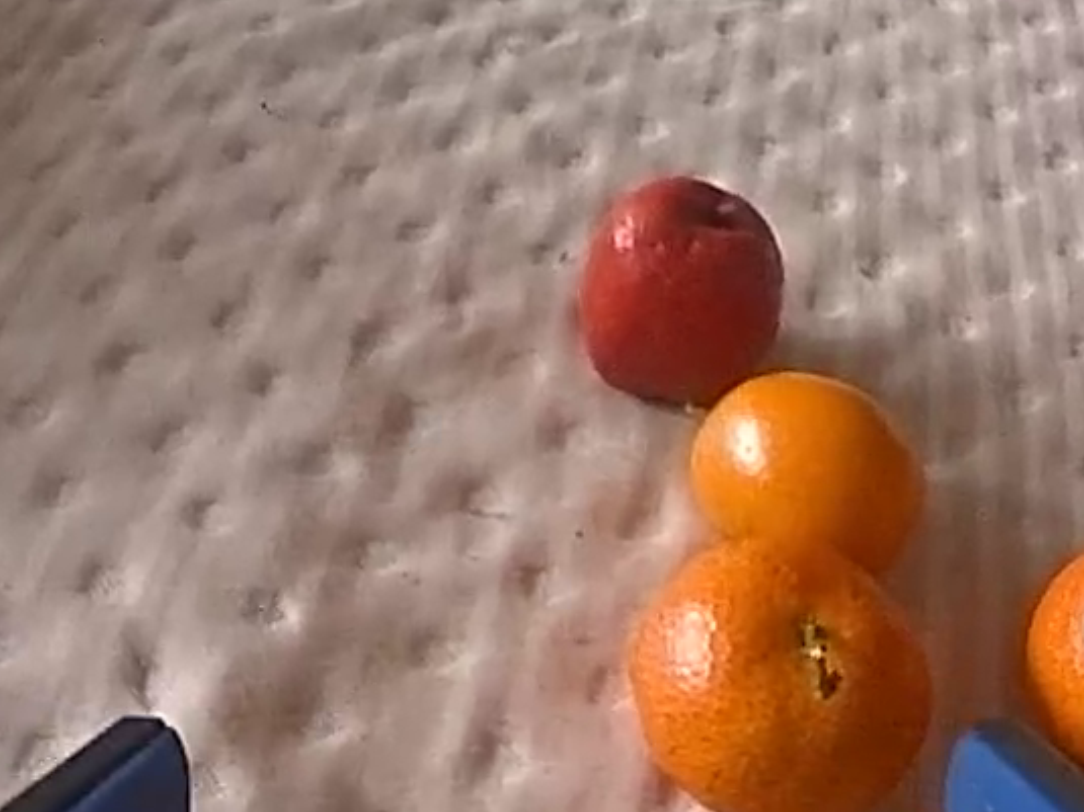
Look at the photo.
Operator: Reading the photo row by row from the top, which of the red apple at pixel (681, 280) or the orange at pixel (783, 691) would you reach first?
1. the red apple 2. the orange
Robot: 1
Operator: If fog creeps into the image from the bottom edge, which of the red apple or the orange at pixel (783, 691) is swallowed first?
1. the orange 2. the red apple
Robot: 1
